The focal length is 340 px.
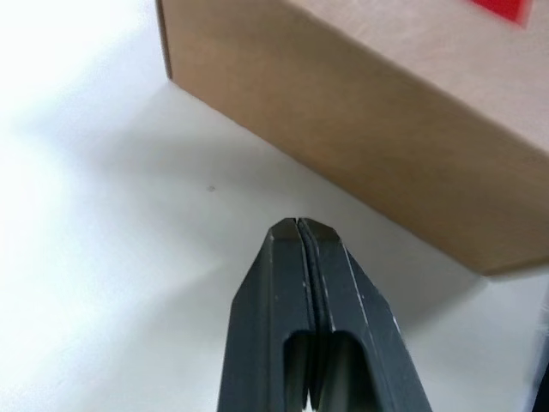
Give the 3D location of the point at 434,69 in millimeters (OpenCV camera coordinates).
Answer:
(34, -29, 70)

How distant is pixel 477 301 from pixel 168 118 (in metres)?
0.124

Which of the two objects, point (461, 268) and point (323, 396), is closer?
point (323, 396)

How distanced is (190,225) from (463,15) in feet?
0.301

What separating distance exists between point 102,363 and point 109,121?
7.6 cm

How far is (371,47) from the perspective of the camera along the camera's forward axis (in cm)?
6.9

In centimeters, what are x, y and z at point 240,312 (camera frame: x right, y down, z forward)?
(-0.6, 2.0, 6.4)

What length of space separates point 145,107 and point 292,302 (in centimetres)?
9.1

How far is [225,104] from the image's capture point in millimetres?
117

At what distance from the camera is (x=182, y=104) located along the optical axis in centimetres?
12.0

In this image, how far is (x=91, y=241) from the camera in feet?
0.331

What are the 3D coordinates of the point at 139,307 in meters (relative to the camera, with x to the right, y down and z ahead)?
(-0.038, 0.029, 0.096)

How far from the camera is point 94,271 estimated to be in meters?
0.098

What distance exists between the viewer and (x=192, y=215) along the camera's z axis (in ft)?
0.350

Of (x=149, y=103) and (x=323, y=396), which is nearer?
(x=323, y=396)

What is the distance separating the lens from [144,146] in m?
0.113

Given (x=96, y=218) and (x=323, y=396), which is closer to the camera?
(x=323, y=396)

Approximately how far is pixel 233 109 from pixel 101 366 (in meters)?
0.088

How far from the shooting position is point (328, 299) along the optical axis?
0.196 feet

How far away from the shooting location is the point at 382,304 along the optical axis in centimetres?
6.2
